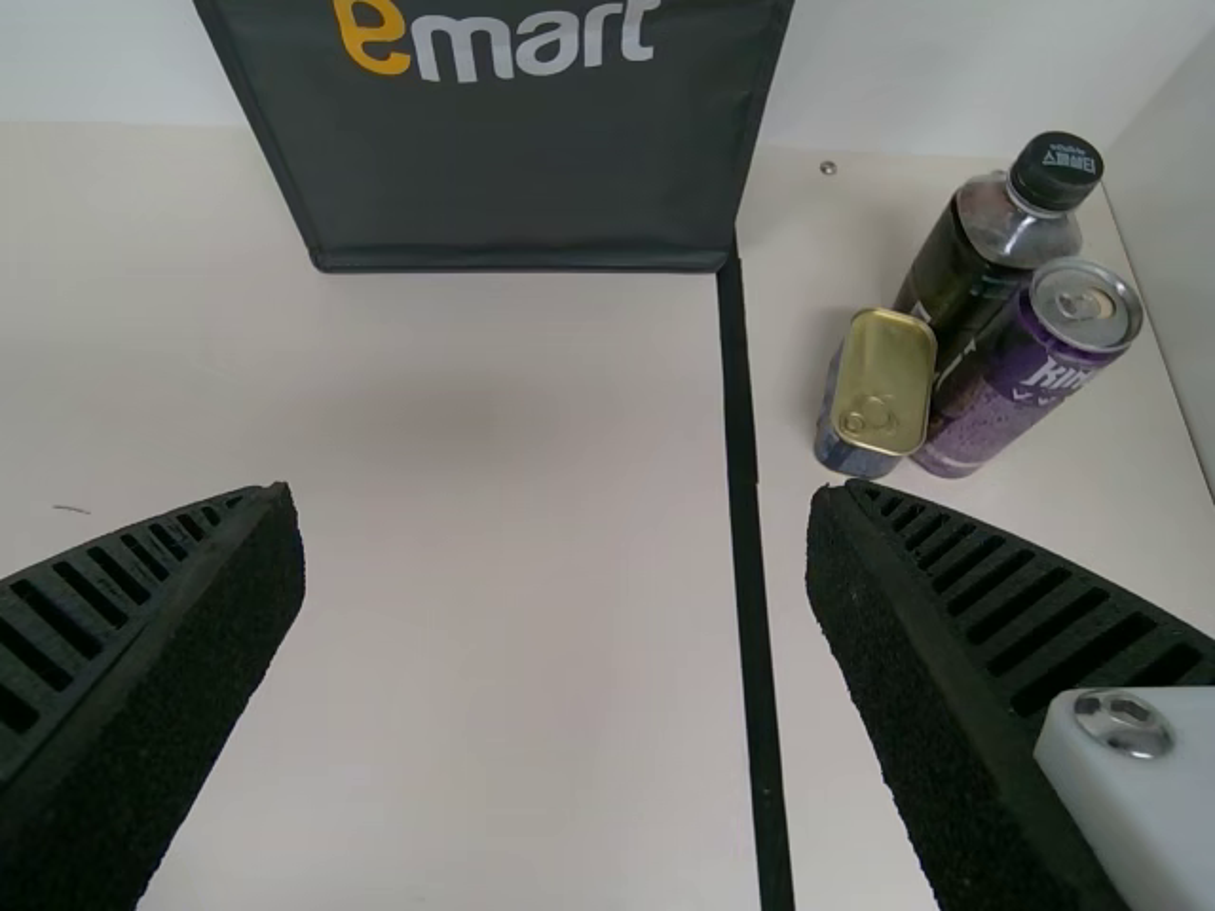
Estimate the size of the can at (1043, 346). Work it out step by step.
Real size ≈ 15.3 cm
Endpoints: (924, 466), (1115, 275)
Size in the image = √((1115 − 924)² + (466 − 275)²) = 270 px
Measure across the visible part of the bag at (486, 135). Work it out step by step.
Real size ≈ 28.1 cm
Endpoints: (257, 135), (754, 135)
Size in the image = 754 − 257 = 497 px
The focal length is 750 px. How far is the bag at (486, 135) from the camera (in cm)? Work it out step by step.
Depth = focal length × real size ÷ size in the image = 750 × 28.1 ÷ 497 = 42.4 cm
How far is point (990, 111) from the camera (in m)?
0.57
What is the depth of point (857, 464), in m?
0.46
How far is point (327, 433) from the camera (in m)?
0.47
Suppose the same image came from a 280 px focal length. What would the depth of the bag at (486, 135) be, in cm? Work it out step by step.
Depth = focal length × real size ÷ size in the image = 280 × 28.1 ÷ 497 = 15.8 cm
